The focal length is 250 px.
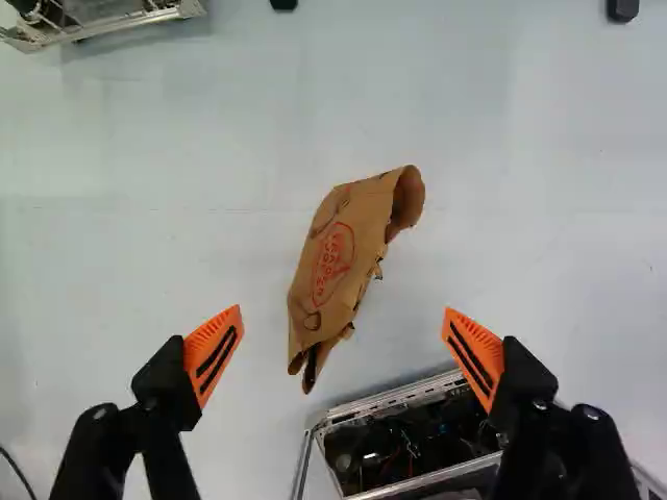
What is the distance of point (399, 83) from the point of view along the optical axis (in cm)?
63.7

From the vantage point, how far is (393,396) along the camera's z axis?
0.653 metres

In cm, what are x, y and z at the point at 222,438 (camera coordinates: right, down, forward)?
(-36.6, 54.2, 74.7)

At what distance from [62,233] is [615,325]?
5.304 ft

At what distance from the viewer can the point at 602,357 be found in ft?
2.288

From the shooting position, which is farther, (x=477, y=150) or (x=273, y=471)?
(x=273, y=471)

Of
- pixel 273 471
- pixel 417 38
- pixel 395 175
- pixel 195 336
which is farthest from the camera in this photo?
pixel 273 471

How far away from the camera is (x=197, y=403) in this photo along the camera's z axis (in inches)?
4.81

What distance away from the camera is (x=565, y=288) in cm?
68.4

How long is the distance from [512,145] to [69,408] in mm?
1529

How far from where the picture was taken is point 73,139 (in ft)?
2.201

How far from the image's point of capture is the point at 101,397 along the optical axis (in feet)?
2.444

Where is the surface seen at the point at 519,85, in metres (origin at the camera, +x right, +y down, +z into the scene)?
(0.458, -0.452, 0.629)

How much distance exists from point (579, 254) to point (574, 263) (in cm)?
2.6

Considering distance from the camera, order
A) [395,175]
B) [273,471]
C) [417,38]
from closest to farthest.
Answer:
[395,175] → [417,38] → [273,471]

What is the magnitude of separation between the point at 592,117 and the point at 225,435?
4.497ft

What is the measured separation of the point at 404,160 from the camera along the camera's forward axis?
65.7 centimetres

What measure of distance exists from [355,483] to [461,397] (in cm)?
32.7

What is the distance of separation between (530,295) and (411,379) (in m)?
0.414

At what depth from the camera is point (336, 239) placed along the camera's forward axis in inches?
19.21

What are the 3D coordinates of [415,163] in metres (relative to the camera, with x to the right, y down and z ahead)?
(0.192, -0.258, 0.656)

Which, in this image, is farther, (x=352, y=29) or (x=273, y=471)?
(x=273, y=471)

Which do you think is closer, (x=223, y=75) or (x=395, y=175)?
(x=395, y=175)
